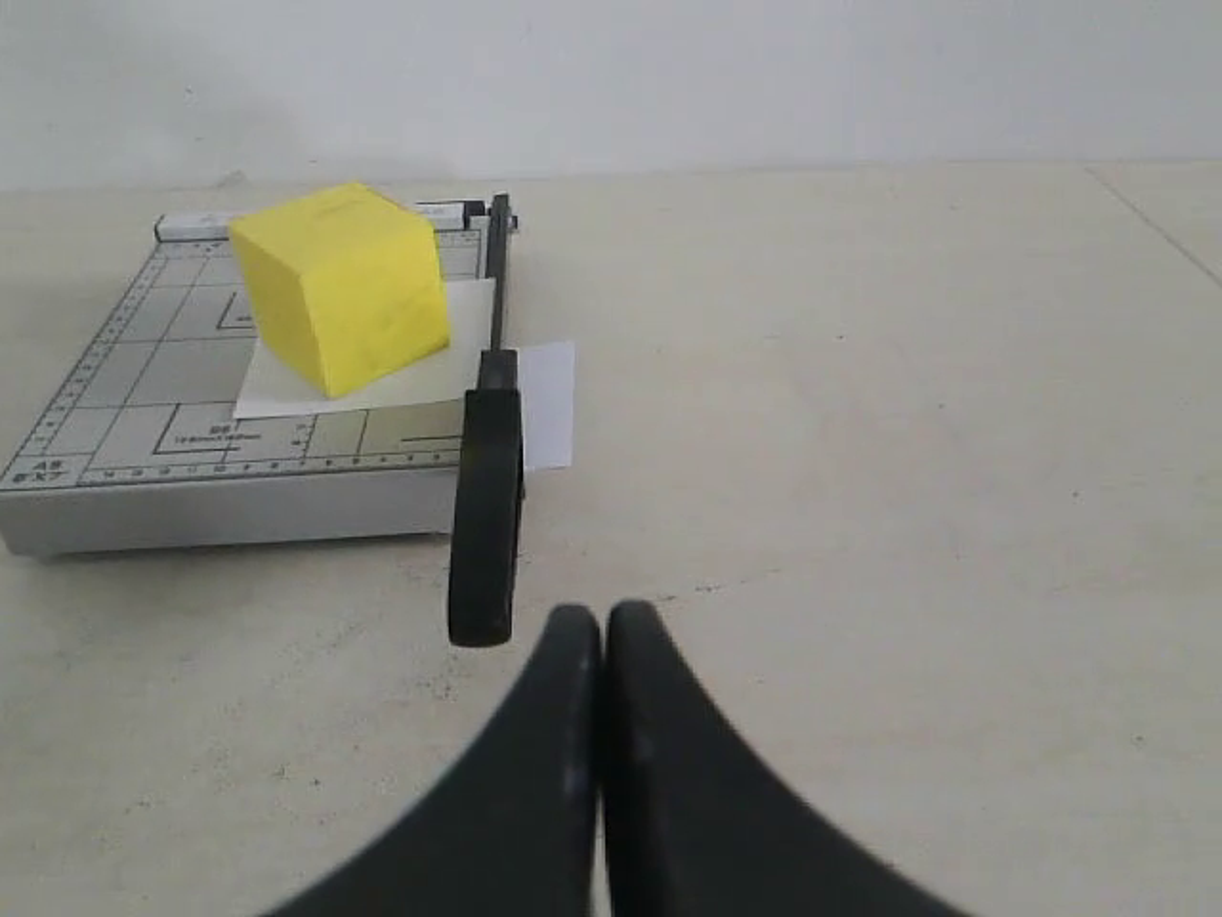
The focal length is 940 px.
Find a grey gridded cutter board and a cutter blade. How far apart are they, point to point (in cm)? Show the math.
Grey gridded cutter board: pixel (136, 430), depth ≈ 37.2 cm
Cutter blade: pixel (489, 486), depth ≈ 28.6 cm
Offset across the image ≈ 15.0 cm
Depth offset = 37.2 - 28.6 = 8.6 cm
Distance = sqrt(offset across the image^2 + depth offset^2) = sqrt(15.0^2 + 8.6^2) = 17.3 cm
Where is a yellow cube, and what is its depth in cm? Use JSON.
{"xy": [344, 285], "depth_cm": 36.5}
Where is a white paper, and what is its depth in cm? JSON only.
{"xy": [545, 404], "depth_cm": 44.4}
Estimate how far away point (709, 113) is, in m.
0.63
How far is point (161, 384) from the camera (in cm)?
39.7
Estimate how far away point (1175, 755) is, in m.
0.29
